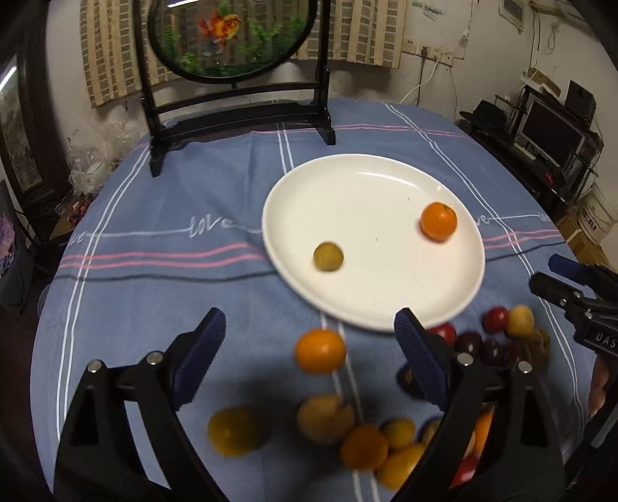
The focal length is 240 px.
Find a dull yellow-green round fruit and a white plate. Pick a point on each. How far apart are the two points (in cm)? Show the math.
Dull yellow-green round fruit: at (327, 255), depth ≈ 21.6 cm
White plate: at (361, 202), depth ≈ 29.6 cm
Offset in the image plane ≈ 8.1 cm
Depth offset = 29.6 - 21.6 = 8.0 cm
Distance = sqrt(offset in the image plane^2 + depth offset^2) = sqrt(8.1^2 + 8.0^2) = 11.4 cm
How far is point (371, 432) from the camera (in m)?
0.122
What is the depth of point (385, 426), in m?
0.133
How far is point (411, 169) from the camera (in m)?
0.309
